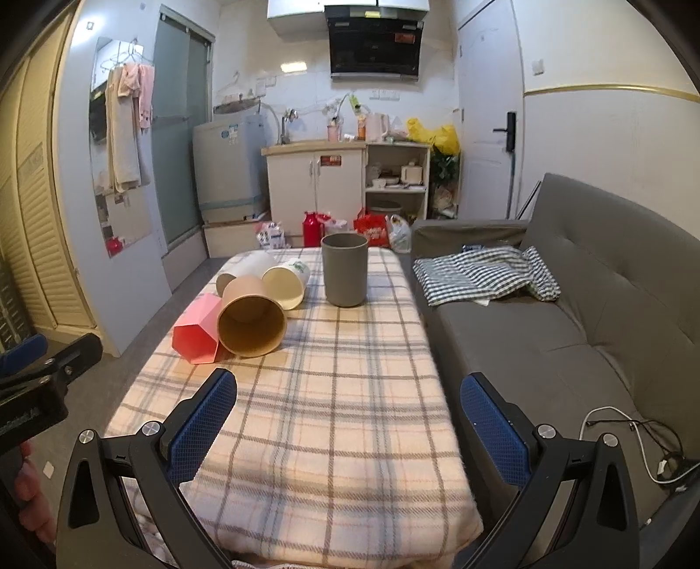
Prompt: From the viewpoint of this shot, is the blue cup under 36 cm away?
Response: No blue cup in view, so I can't say.

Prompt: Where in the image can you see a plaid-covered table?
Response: 332,416

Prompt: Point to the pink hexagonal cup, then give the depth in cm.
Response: 197,328, 28.9 cm

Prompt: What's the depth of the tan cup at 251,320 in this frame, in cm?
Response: It's roughly 37.3 cm from the lens.

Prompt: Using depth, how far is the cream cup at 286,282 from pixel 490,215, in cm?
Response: Close to 157.9 cm.

